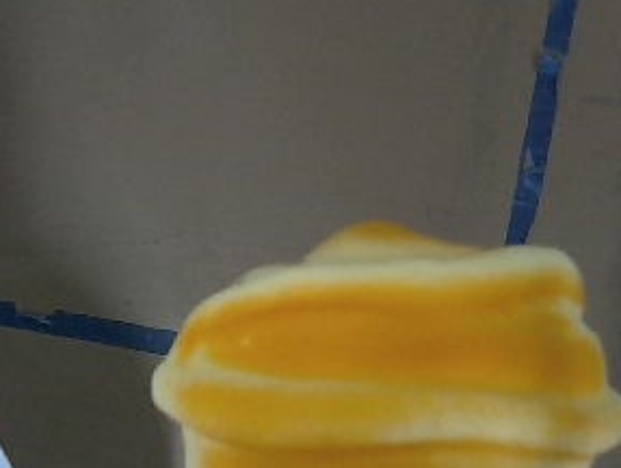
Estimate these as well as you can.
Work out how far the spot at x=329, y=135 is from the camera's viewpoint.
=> 388 mm.
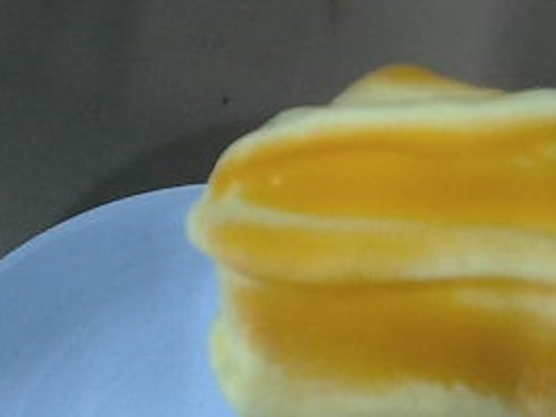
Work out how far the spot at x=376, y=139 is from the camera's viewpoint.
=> 145 mm.
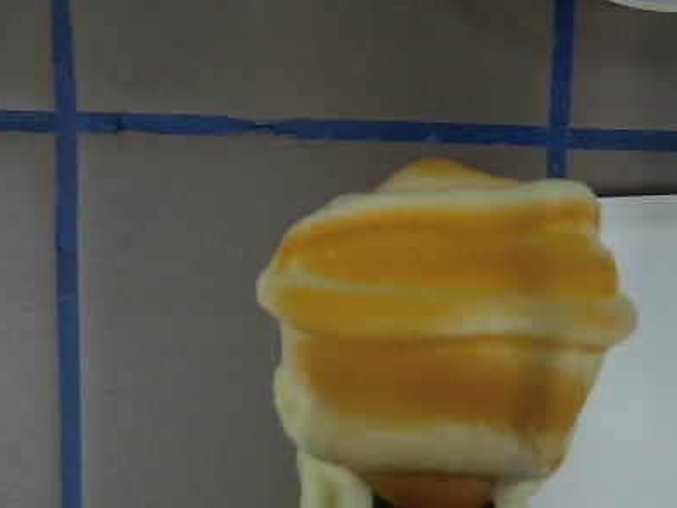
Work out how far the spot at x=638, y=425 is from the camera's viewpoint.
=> 406 mm.
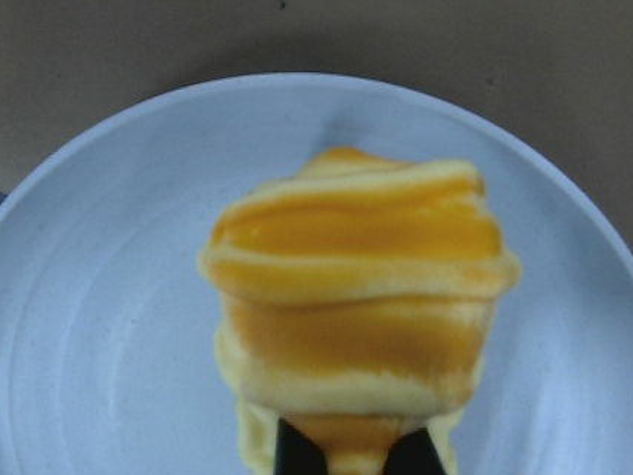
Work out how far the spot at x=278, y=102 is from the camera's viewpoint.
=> 168 mm.
